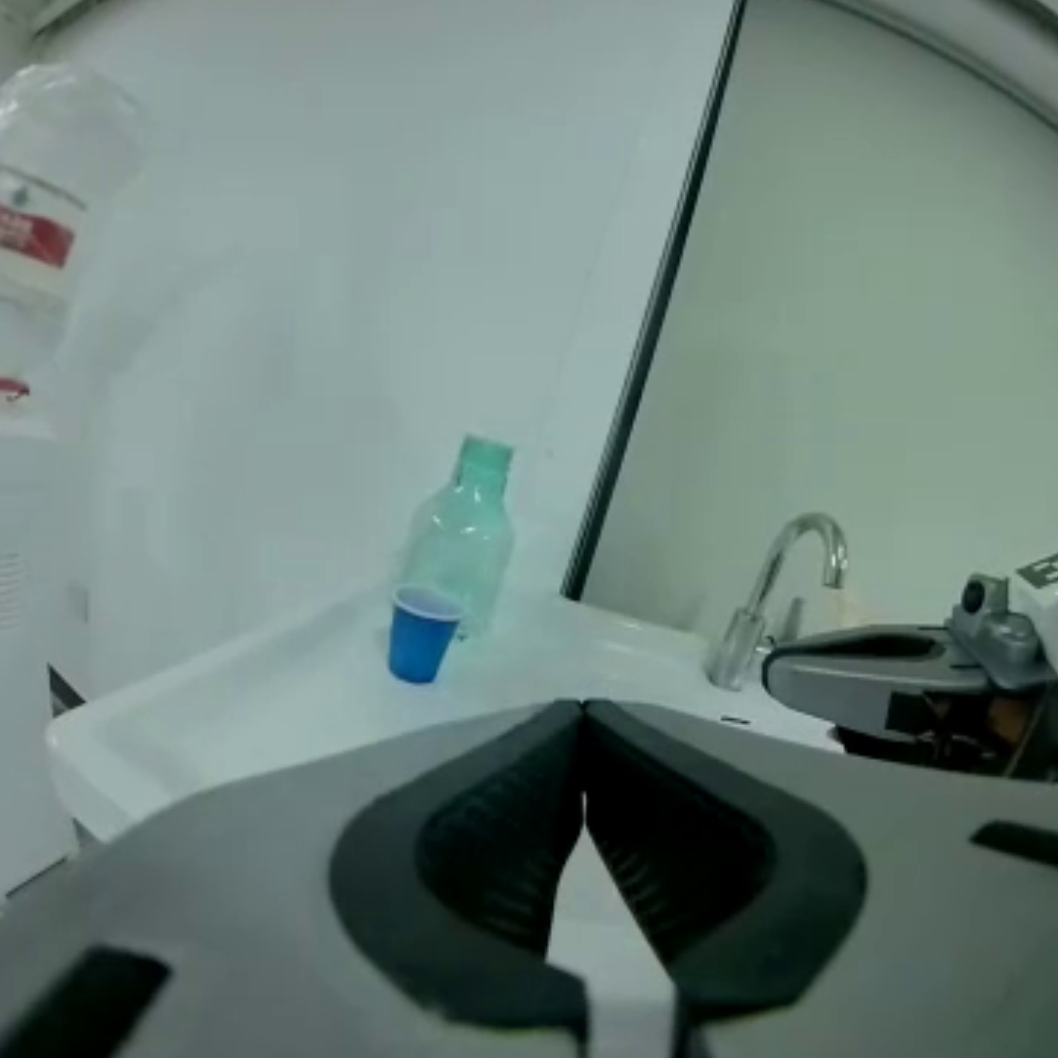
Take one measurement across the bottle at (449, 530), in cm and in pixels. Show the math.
Real size ≈ 12.0 cm
Endpoints: (414, 520), (512, 550)
Apparent size = √((512 - 414)² + (550 - 520)²) = 102 px
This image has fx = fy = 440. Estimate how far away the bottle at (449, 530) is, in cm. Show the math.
Depth = focal length × real size / apparent size = 440 × 12.0 / 102 = 51.8 cm
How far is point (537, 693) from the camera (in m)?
0.436
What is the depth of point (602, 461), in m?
0.659
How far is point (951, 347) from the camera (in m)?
0.768
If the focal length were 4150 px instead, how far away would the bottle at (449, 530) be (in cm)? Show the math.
Depth = focal length × real size / apparent size = 4150 × 12.0 / 102 = 488.2 cm
